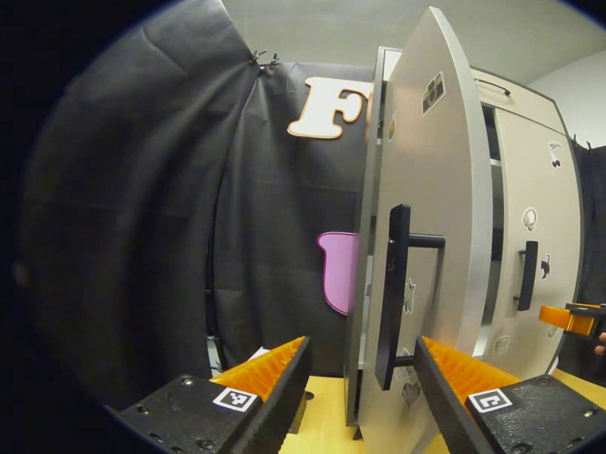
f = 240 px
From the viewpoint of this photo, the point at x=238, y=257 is sixty-eight centimetres away.
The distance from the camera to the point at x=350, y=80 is seventy-three centimetres.
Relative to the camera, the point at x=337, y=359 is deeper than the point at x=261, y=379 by fifty-seven centimetres.
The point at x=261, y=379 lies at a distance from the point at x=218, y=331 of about sixty-nine centimetres.
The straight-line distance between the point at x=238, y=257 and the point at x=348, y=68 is eighty-nine centimetres.
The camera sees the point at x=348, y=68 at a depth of seventy-four centimetres.
